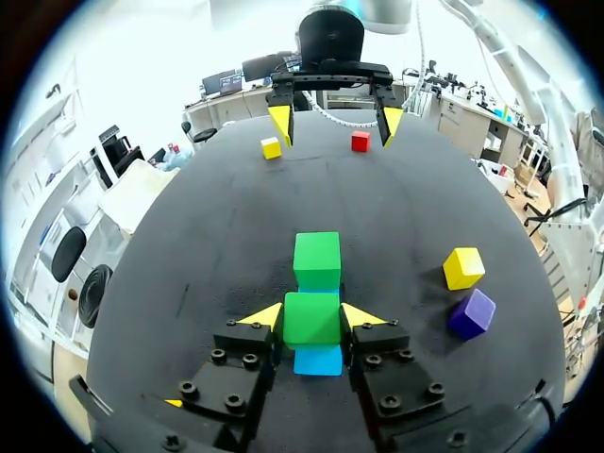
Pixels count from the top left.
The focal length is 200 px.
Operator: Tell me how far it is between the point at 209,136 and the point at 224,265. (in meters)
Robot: 2.158
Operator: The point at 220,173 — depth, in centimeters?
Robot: 34.3
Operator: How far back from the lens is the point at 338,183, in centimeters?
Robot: 28.2
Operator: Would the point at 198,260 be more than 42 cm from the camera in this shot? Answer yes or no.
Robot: No.
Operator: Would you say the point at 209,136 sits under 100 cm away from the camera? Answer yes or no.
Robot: No.
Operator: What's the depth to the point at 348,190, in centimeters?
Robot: 27.0
